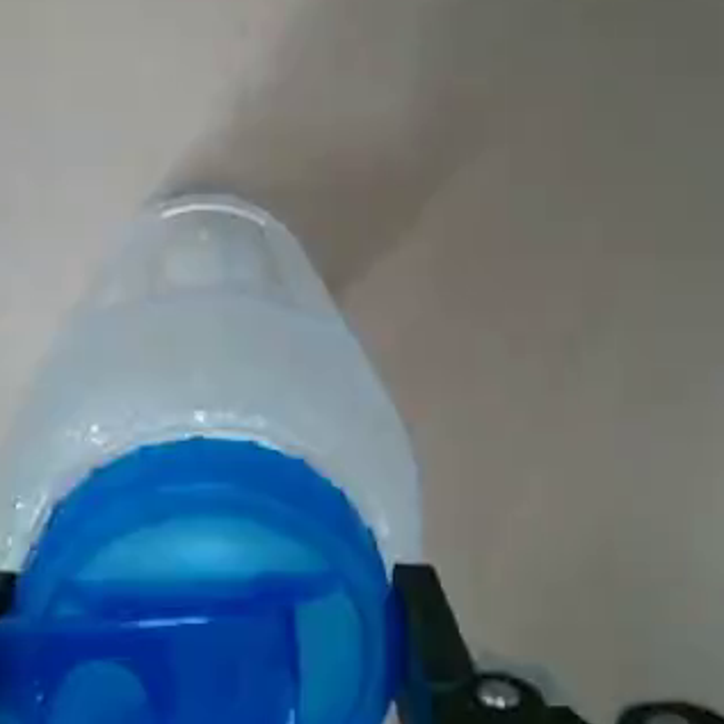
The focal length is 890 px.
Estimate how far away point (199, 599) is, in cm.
13.1
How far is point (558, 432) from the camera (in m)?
0.408
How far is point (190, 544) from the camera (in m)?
0.132
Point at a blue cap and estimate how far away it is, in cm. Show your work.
Position in the image: (186, 665)
Opposite edges: (8, 615), (388, 647)
Span in the image = sqrt((388 - 8)^2 + (647 - 615)^2) = 381 px
Real span ≈ 5.8 cm
Depth = focal length * real span / span in the image = 890 * 5.8 / 381 = 13.5 cm
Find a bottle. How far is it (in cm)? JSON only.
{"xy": [211, 489], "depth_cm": 13.5}
